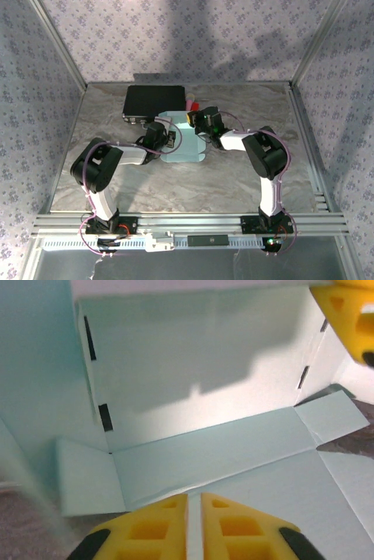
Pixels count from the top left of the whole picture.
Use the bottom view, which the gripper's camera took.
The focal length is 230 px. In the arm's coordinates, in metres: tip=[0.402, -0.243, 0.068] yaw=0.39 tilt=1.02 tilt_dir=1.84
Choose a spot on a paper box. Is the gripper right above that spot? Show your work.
Paper box: at (192, 367)
Spot straight below the gripper: (176, 523)
Error right in the picture ~ -0.001 m
Error up in the picture ~ 0.074 m
Picture right, in the arm's axes = (cos(yaw), sin(yaw)) = (cos(0.39), sin(0.39)) = (0.925, 0.380)
Picture up, in the arm's axes = (-sin(yaw), cos(yaw)) = (-0.380, 0.925)
Move = error right * picture right + error up * picture up = -0.001 * (0.925, 0.380) + 0.074 * (-0.380, 0.925) = (-0.029, 0.068) m
Target = tip + move = (0.402, -0.243) + (-0.029, 0.068) = (0.373, -0.175) m
Length of the move = sqrt((-0.029)**2 + 0.068**2) = 0.074 m
Lined up (within 0.02 m)? 0.074 >= 0.02, so no
